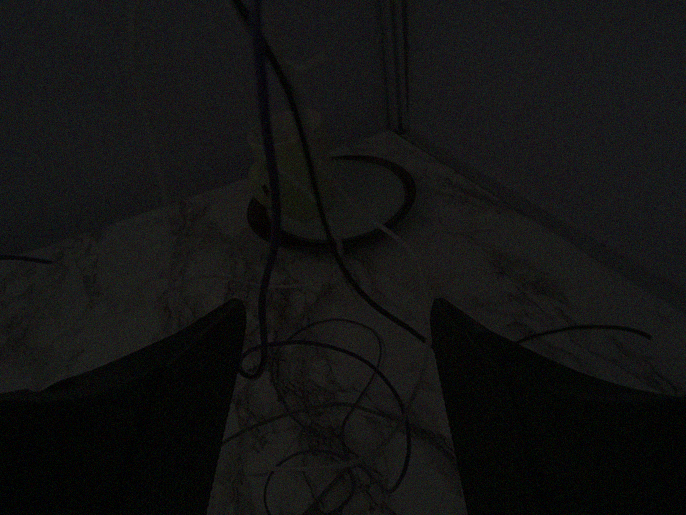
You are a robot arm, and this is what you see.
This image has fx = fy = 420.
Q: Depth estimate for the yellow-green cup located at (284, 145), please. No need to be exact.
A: 41 cm
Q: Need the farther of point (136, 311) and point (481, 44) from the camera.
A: point (481, 44)
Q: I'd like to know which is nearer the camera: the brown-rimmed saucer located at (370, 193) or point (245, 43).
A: the brown-rimmed saucer located at (370, 193)
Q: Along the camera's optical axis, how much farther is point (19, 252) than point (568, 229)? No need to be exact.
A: 14 cm
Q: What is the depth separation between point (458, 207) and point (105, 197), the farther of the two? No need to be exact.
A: 11 cm
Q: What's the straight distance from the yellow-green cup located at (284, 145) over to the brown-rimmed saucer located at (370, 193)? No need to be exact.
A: 13 cm
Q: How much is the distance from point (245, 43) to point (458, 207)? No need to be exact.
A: 37 cm
